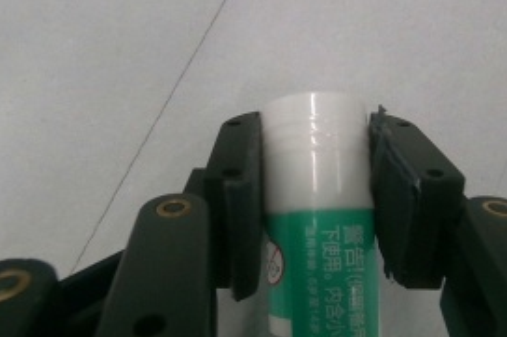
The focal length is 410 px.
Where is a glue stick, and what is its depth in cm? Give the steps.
Position in the image: (323, 321)
Edge pixels: (266, 254), (374, 249)
Size in pixels = √((374 − 266)² + (254 − 249)²) = 108 px
Actual size ≈ 2.2 cm
Depth = focal length × actual size / size in pixels = 410 × 2.2 / 108 = 8.4 cm
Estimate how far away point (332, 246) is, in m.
0.080
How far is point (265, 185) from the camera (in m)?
0.089
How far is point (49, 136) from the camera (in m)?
0.109
